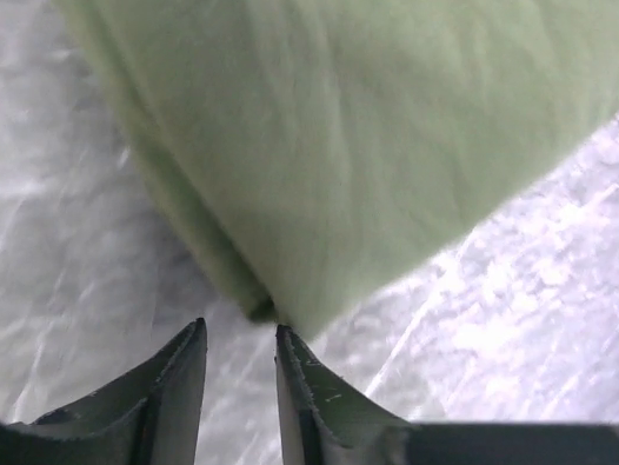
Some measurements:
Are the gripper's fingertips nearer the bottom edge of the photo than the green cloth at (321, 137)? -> yes
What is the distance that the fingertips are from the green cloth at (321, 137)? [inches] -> 3 in
